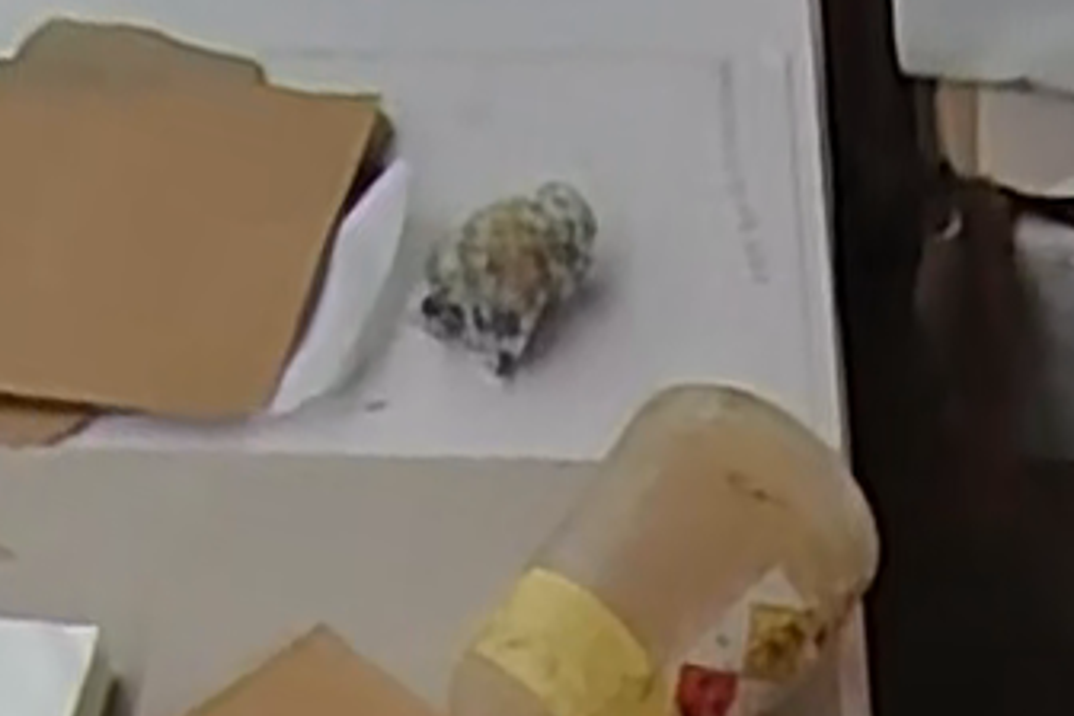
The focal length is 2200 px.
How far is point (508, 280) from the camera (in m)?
0.585
